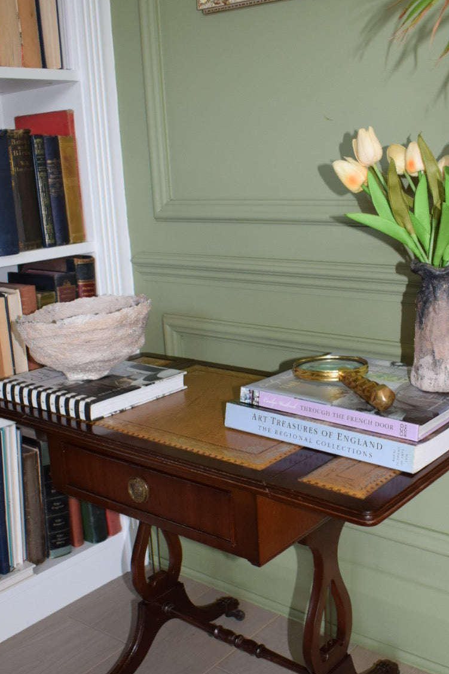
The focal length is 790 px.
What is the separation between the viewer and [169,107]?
6.68ft

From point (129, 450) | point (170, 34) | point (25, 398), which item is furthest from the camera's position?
point (170, 34)

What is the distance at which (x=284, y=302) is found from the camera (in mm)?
1922

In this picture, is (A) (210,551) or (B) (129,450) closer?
(B) (129,450)

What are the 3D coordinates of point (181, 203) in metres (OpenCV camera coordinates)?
(-0.11, -0.34, 2.06)

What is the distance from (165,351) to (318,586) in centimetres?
90

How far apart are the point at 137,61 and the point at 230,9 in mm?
334

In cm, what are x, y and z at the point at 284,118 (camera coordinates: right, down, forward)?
(14, -49, 181)

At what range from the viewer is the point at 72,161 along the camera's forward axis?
2.13 metres

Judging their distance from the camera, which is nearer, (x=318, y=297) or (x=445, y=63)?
(x=445, y=63)

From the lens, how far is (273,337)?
6.38ft

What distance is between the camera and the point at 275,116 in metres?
1.83

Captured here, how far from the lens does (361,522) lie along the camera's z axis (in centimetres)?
111

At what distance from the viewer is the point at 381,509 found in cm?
112

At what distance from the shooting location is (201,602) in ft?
7.15

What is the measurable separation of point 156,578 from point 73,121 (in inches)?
47.2

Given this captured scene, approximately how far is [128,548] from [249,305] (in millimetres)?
890

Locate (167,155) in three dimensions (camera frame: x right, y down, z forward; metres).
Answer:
(-0.15, -0.46, 2.07)

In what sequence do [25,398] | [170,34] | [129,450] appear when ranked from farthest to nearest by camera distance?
[170,34]
[25,398]
[129,450]

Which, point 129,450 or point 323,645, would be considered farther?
point 323,645

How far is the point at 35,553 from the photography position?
2.15 meters

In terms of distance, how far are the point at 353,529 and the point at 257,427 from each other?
2.11ft

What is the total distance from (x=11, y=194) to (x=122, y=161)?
0.35 metres
